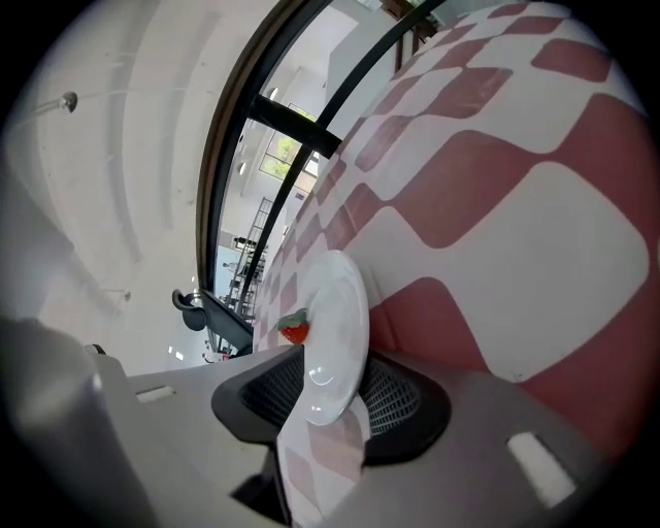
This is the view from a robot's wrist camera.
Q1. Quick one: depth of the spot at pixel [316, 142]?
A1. 31.3 centimetres

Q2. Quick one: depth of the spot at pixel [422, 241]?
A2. 8.9 centimetres

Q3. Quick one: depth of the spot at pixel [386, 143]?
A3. 14.1 centimetres

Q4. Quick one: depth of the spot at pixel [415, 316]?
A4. 8.1 centimetres

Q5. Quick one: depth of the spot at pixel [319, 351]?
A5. 12.4 centimetres

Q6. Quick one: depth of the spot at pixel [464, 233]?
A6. 6.7 centimetres

